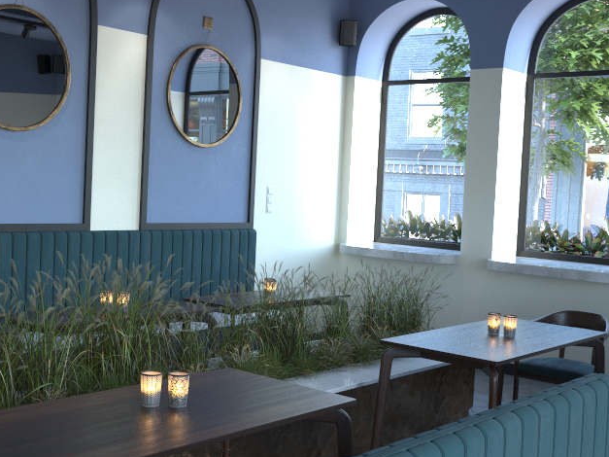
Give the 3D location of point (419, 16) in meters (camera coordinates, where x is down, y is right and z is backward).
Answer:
(-2.15, 1.16, -8.71)

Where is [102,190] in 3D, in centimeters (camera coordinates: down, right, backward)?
(-29, -153, -649)

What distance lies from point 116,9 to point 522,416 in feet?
16.3

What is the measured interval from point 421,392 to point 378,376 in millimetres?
542

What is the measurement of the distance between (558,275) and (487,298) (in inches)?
34.9

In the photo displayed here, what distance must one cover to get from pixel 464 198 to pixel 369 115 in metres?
1.56

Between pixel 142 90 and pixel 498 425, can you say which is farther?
pixel 142 90

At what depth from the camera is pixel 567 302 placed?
7.25 meters

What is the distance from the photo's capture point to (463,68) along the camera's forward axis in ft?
27.6

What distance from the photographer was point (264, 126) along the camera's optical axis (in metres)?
7.82

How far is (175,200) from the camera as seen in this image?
23.2ft

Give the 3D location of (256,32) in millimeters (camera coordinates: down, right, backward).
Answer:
(-1738, -423, -7621)

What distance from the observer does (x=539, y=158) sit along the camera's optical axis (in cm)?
793

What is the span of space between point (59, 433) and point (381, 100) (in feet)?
22.3

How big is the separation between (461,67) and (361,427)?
14.9 ft

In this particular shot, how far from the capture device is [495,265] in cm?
736

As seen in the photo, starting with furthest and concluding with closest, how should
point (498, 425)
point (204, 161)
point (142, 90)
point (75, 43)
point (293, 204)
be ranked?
point (293, 204), point (204, 161), point (142, 90), point (75, 43), point (498, 425)

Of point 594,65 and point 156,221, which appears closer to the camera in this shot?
point 156,221

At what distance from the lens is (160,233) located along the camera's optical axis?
6865mm

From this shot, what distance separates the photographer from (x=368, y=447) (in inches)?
201

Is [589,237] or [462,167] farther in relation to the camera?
[462,167]

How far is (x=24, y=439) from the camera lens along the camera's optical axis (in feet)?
8.61

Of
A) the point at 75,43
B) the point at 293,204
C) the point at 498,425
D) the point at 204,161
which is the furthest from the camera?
the point at 293,204
